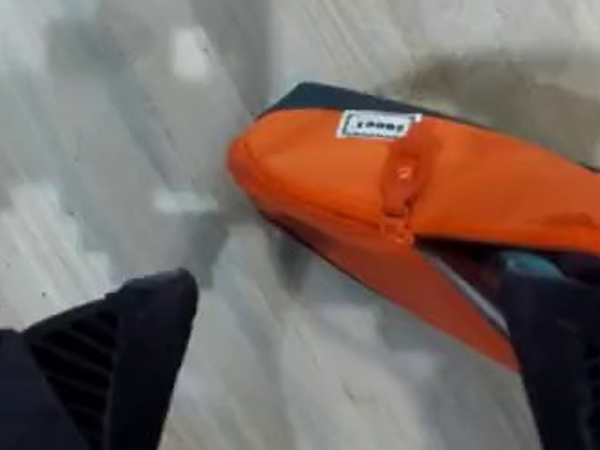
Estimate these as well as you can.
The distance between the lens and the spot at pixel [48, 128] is 395mm.
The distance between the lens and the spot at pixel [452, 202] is 259mm.
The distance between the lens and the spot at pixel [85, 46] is 378mm.
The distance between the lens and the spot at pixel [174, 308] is 172mm.
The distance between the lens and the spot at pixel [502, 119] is 333mm.
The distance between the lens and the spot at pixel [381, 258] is 280mm.
